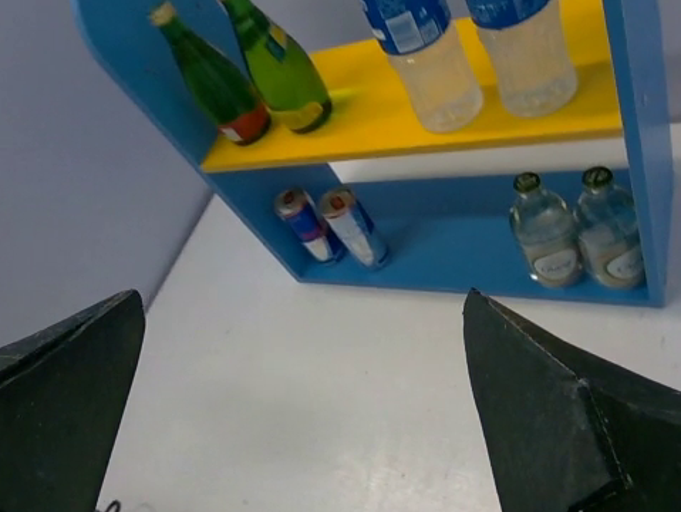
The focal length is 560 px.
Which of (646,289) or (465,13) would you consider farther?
(465,13)

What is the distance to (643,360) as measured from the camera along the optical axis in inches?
23.55

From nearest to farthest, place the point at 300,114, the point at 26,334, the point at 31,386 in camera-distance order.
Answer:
the point at 31,386
the point at 300,114
the point at 26,334

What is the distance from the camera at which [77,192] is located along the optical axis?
3.073ft

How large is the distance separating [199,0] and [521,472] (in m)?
0.732

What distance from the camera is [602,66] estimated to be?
1.584 ft

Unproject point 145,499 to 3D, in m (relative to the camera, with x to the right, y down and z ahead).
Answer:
(-0.279, 0.348, 0.794)

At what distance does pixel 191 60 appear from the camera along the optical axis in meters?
0.612

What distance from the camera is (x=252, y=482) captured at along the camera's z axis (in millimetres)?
729

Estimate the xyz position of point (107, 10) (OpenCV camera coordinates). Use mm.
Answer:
(-255, -268, 589)

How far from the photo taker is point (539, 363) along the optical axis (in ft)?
0.318

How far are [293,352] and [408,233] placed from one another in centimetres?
24.4

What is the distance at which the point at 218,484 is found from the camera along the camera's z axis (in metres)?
0.751

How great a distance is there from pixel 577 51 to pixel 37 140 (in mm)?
797

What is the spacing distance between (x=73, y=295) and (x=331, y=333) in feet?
1.515

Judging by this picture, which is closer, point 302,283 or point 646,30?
point 646,30

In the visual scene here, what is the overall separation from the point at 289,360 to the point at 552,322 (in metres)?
0.365

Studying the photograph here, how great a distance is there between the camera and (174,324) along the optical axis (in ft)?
3.242

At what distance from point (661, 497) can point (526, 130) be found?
46.3 cm

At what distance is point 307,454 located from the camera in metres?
0.716

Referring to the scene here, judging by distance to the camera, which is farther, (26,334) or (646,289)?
(26,334)

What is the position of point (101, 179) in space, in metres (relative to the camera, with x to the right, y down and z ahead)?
(-0.428, -0.136, 0.976)

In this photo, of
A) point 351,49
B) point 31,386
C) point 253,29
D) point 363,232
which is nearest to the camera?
point 31,386
